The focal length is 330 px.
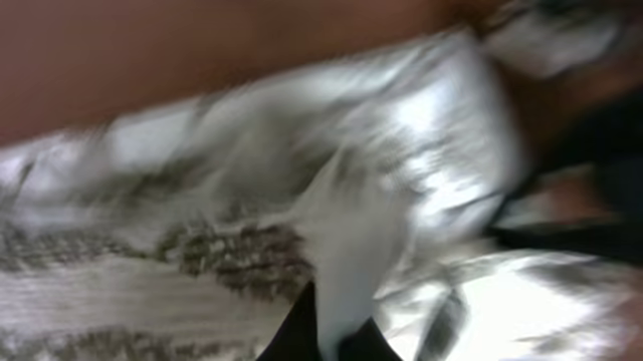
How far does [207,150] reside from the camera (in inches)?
7.85

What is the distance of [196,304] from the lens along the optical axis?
0.183 m

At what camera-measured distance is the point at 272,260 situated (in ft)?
0.620

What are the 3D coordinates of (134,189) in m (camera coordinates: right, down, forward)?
(-0.112, 0.005, 0.192)

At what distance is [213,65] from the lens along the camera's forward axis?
0.211 m

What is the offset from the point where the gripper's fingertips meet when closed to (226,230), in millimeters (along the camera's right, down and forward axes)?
(-56, -5, 96)

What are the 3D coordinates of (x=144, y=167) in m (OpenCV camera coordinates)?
(-0.107, -0.008, 0.194)

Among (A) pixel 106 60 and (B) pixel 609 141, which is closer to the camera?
(B) pixel 609 141

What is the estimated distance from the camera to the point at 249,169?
199mm

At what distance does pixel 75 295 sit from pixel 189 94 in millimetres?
132

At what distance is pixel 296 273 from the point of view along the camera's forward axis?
0.615 ft

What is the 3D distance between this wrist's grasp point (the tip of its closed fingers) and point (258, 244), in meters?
0.102

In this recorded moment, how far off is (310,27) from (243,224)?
140 mm

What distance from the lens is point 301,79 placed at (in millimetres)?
214

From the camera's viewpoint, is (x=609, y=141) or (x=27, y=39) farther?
(x=27, y=39)

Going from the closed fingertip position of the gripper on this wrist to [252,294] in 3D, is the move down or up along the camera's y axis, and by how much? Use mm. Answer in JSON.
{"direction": "down", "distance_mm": 31}

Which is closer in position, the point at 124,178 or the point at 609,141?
the point at 609,141

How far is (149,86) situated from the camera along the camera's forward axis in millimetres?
204

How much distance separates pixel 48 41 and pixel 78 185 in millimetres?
95

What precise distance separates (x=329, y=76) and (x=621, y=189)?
16.0cm

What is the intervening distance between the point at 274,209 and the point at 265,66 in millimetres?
95

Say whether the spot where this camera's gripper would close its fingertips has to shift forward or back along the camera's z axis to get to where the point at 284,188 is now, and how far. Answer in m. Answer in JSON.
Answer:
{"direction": "forward", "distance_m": 0.103}

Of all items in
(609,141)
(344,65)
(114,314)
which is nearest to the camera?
(609,141)

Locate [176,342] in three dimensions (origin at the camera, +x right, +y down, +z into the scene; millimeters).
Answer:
(-80, 89, 177)

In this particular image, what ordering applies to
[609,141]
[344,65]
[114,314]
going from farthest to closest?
[344,65] > [114,314] > [609,141]

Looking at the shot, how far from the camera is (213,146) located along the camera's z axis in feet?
0.656

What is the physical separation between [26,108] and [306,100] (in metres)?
0.169
